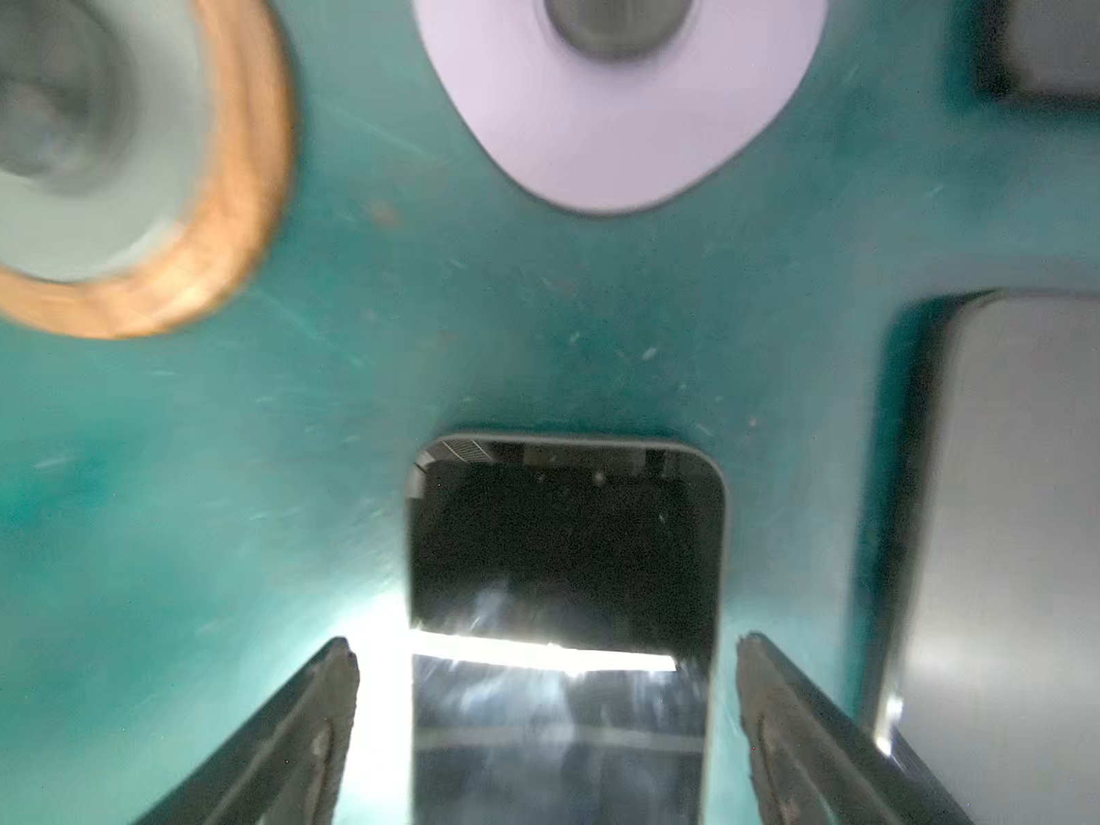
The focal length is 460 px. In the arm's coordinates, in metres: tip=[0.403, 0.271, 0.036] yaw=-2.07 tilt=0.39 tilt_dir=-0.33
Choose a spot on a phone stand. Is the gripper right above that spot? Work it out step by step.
Phone stand: at (615, 121)
Where the gripper would land: (535, 621)
Offset right in the picture ≈ 0.018 m
Offset up in the picture ≈ 0.110 m
Picture right, in the arm's axes = (cos(yaw), sin(yaw)) = (cos(-2.07), sin(-2.07)) = (-0.479, -0.878)
Picture up, in the arm's axes = (-sin(yaw), cos(yaw)) = (0.878, -0.479)
Move = offset right × picture right + offset up × picture up = 0.018 × (-0.479, -0.878) + 0.110 × (0.878, -0.479) = (0.088, -0.068) m
New position = tip + move = (0.403, 0.271) + (0.088, -0.068) = (0.491, 0.203) m
Distance to move = √(0.088² + (-0.068)²) = 0.111 m
Lined up (within 0.02 m)? 0.111 ≥ 0.02, so no
